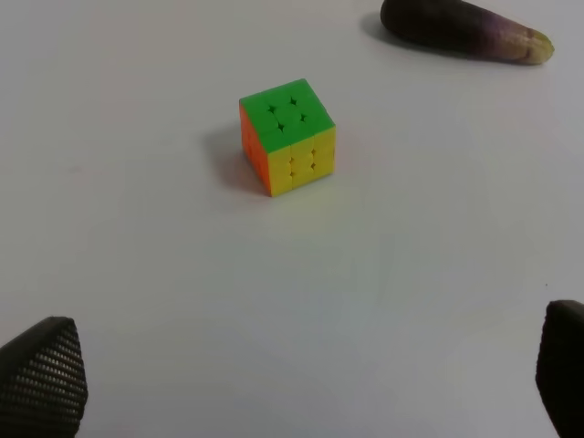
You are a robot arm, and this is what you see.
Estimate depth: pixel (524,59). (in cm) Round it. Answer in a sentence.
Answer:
The distance between the lens and pixel (524,59) is 50 cm.
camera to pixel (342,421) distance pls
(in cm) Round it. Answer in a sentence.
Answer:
Looking through the camera, pixel (342,421) is about 34 cm away.
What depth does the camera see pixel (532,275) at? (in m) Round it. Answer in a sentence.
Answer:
Measured from the camera, pixel (532,275) is 0.40 m away.
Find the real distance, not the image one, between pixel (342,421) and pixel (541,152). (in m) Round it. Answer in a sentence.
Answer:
Going straight from pixel (342,421) to pixel (541,152) covers 0.27 m.
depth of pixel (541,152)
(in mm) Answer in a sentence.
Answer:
Pixel (541,152) lies at roughly 457 mm from the camera.
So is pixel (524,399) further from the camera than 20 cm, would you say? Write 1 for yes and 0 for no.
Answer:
1
